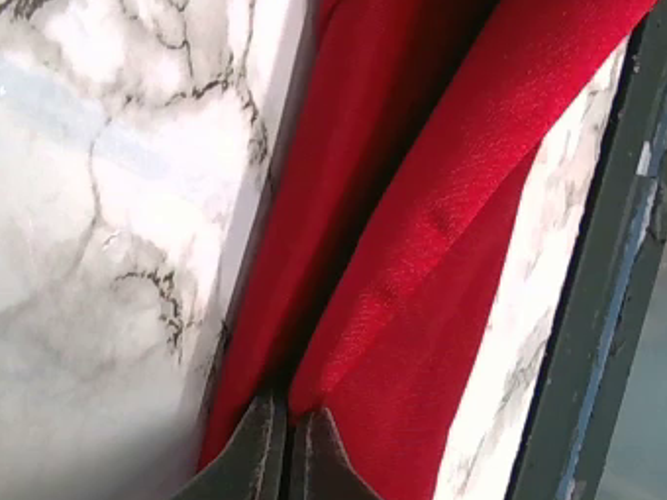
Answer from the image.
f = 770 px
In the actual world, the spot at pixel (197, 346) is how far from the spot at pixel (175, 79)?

4.5 centimeters

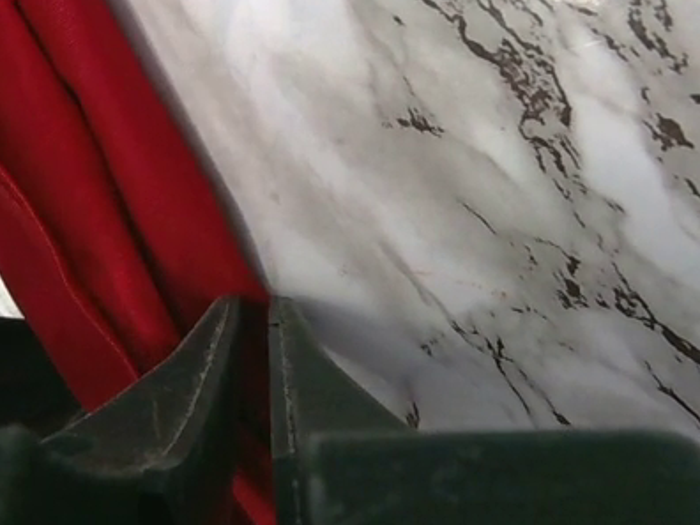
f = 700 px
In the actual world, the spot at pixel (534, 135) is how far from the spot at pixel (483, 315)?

3.4 centimeters

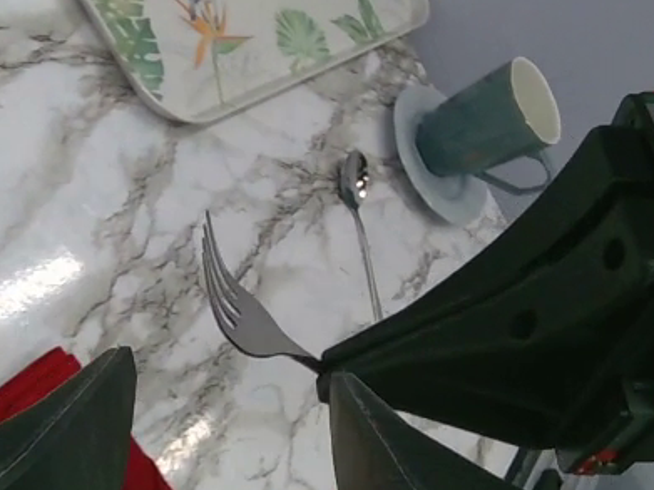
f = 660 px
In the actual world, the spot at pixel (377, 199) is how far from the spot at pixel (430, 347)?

41.2 centimeters

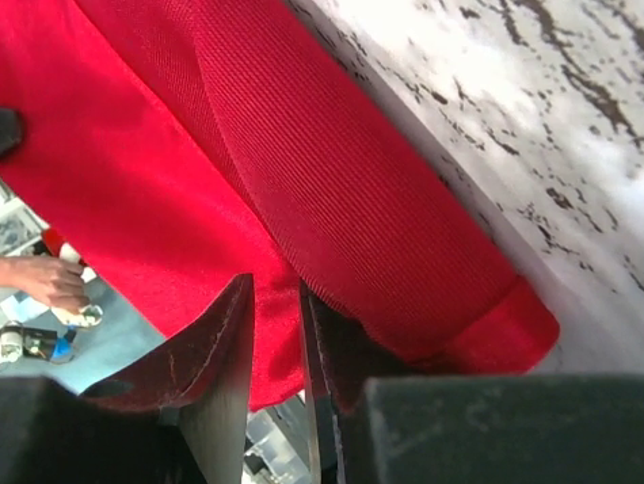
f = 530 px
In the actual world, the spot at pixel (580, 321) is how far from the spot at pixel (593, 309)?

0.4 centimeters

